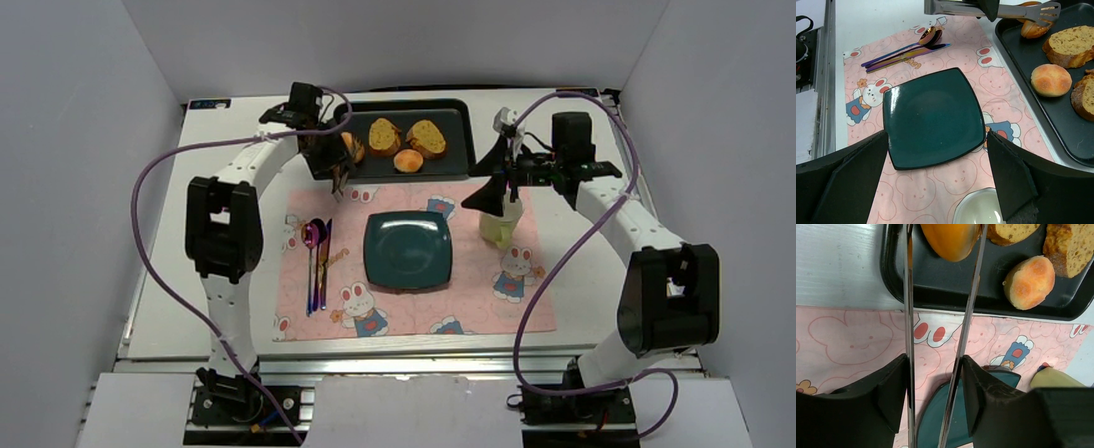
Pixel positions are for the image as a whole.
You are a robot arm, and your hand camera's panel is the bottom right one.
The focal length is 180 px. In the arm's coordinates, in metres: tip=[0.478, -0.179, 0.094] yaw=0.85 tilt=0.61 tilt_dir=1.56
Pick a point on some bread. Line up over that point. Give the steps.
Bread: at (949, 239)
Where the gripper would land: (907, 325)
Error right in the picture ≈ 0.030 m
Error up in the picture ≈ 0.085 m
Picture right, in the arm's axes = (cos(yaw), sin(yaw)) = (cos(0.85), sin(0.85)) = (0.660, 0.751)
Picture up, in the arm's axes = (-sin(yaw), cos(yaw)) = (-0.751, 0.660)
Move = error right × picture right + error up × picture up = 0.030 × (0.660, 0.751) + 0.085 × (-0.751, 0.660) = (-0.044, 0.079) m
Target = tip + move = (0.478, -0.179) + (-0.044, 0.079) = (0.434, -0.100) m
Length of the move = √((-0.044)² + 0.079²) = 0.090 m
Lined up before moving (within 0.02 m)? 0.090 ≥ 0.02, so no
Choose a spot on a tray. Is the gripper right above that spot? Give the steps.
Tray: at (935, 284)
Where the gripper would land: (907, 325)
Error right in the picture ≈ 0.035 m
Error up in the picture ≈ 0.042 m
Picture right, in the arm's axes = (cos(yaw), sin(yaw)) = (cos(0.85), sin(0.85)) = (0.660, 0.751)
Picture up, in the arm's axes = (-sin(yaw), cos(yaw)) = (-0.751, 0.660)
Move = error right × picture right + error up × picture up = 0.035 × (0.660, 0.751) + 0.042 × (-0.751, 0.660) = (-0.008, 0.054) m
Target = tip + move = (0.478, -0.179) + (-0.008, 0.054) = (0.470, -0.125) m
Length of the move = √((-0.008)² + 0.054²) = 0.055 m
Lined up (within 0.02 m)? 0.055 ≥ 0.02, so no
